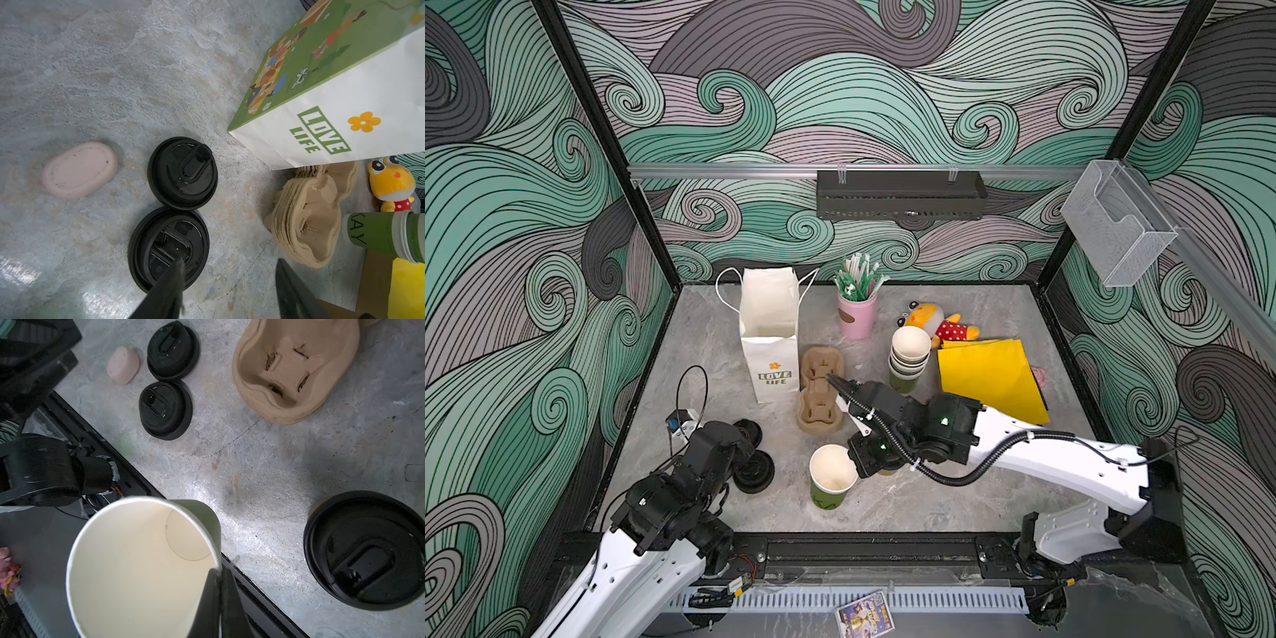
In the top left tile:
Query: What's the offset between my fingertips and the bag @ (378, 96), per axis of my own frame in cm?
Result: 12.4 cm right; 6.9 cm up; 9.1 cm forward.
